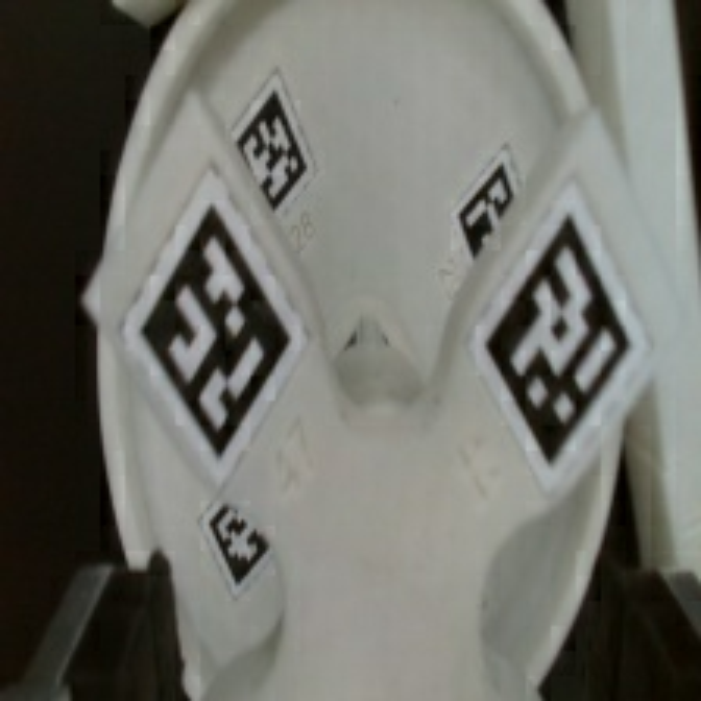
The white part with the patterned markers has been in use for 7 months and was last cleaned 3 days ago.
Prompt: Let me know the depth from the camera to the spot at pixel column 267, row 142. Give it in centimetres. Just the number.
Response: 18.9

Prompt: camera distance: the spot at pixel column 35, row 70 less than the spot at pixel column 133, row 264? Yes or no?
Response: no

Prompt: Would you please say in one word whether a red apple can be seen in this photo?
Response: No

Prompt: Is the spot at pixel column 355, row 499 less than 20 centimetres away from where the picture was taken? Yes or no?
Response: yes

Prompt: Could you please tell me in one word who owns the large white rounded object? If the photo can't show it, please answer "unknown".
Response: Unknown

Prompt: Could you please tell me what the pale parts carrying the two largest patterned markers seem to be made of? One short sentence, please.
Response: They seem to be made of plastic.

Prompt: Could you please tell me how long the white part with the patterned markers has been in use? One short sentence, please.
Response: It has been in use for 7 months.

